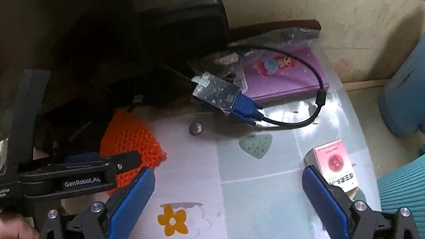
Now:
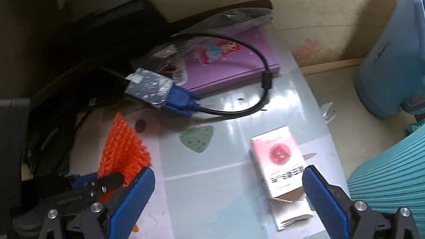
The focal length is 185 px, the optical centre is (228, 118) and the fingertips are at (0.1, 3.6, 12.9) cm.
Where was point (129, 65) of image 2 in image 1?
[187, 66]
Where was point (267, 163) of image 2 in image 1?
[326, 170]
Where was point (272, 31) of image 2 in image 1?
[319, 50]
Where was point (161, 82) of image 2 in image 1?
[228, 89]
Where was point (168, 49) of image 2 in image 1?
[232, 57]
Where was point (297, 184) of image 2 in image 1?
[347, 188]
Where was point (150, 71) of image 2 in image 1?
[216, 77]
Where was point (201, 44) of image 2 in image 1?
[262, 57]
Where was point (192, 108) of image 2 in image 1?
[257, 117]
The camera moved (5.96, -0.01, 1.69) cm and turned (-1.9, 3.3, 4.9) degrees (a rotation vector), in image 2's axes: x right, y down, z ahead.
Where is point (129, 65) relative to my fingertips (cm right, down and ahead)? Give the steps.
Match in image 1: (187, 66)
Lens distortion: too large to triangulate
Depth: about 22.0 cm
Right of the camera: about -13.6 cm
Down from the camera: about -7.2 cm
Offset = (right, down, depth) - fingertips = (-13.6, -7.2, 22.0) - (0.1, 3.6, 12.9) = (-13.7, -10.8, 9.1) cm
Between the fingers? no
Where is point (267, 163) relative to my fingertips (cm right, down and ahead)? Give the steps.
Match in image 1: (326, 170)
Lens distortion: too large to triangulate
Depth: about 15.2 cm
Right of the camera: about 3.3 cm
Down from the camera: about 3.9 cm
Offset = (right, down, depth) - fingertips = (3.3, 3.9, 15.2) - (0.1, 3.6, 12.9) = (3.2, 0.3, 2.3) cm
Between the fingers? no
